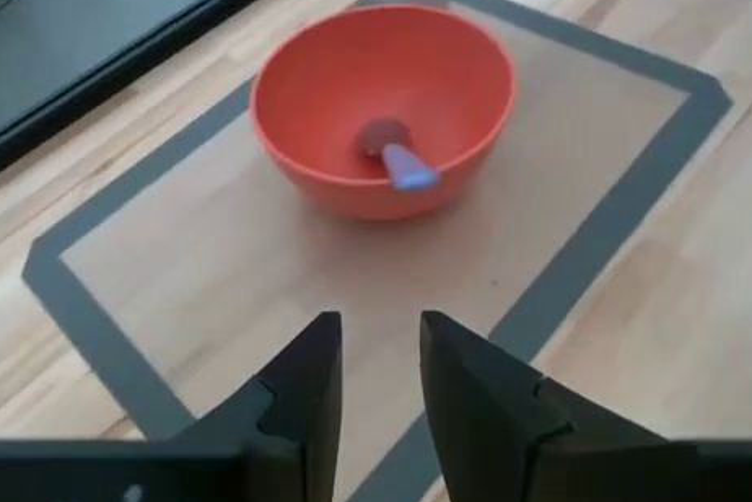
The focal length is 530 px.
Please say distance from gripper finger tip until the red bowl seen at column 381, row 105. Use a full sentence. From the fingertips, the distance to the red bowl seen at column 381, row 105 comes to 289 mm.
